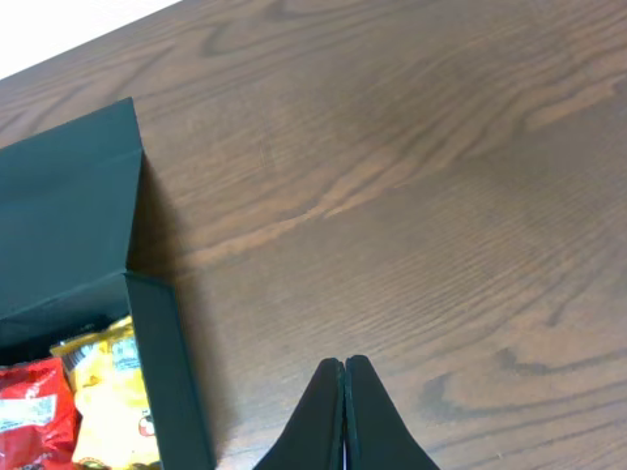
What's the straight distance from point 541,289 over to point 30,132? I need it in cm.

Approx. 60.1cm

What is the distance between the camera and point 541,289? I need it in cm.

Approx. 37.3cm

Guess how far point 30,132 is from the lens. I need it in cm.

Approx. 53.4cm

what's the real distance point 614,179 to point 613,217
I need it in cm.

Approx. 3.9cm

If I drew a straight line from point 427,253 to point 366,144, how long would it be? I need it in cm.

Approx. 13.3cm

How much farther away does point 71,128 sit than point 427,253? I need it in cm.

Approx. 12.2cm

